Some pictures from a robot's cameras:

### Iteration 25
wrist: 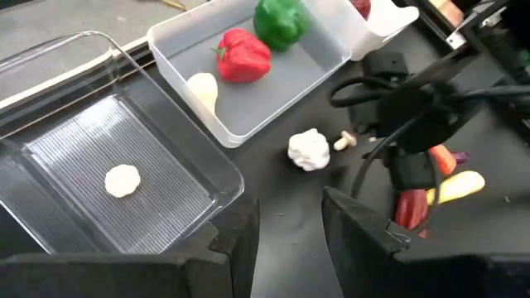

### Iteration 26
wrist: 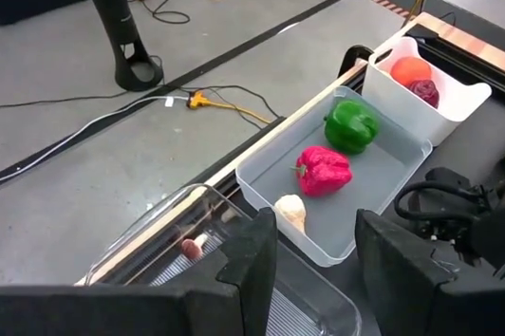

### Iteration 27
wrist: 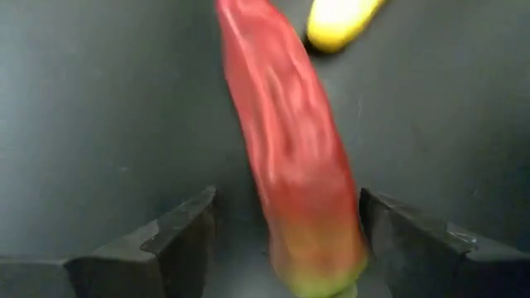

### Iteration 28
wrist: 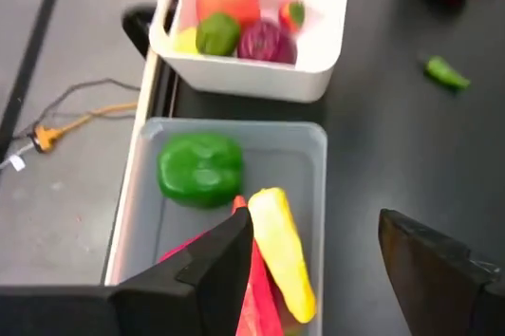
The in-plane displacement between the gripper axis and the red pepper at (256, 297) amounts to 3.8 cm to the left and 13.8 cm down.
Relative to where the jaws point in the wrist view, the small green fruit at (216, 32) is 7.8 cm up.
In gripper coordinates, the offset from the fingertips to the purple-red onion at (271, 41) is 2.9 cm to the left, 7.0 cm up and 23.2 cm forward.
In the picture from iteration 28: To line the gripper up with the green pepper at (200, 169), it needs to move 9.3 cm to the left.
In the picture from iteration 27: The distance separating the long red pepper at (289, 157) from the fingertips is 2.3 cm.
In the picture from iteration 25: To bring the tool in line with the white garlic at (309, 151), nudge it right.
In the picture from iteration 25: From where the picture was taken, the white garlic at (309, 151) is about 37.2 cm away.
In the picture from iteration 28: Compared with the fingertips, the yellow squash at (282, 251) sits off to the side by 1.7 cm to the left.
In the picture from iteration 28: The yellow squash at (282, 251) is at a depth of 26.5 cm.
